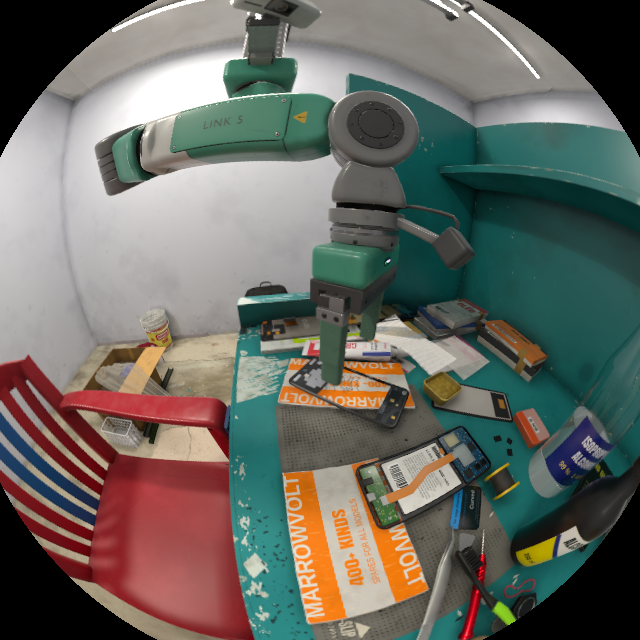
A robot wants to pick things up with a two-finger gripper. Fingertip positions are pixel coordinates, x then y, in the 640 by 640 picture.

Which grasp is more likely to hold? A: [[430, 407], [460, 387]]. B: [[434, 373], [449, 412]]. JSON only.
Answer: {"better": "A", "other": "blocked"}

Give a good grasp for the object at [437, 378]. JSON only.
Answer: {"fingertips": [[419, 400], [466, 391]]}

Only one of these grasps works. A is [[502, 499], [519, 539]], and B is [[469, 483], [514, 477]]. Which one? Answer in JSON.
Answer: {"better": "B", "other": "finger_hits_object"}

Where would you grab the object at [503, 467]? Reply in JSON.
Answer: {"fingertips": [[484, 466], [506, 505]]}

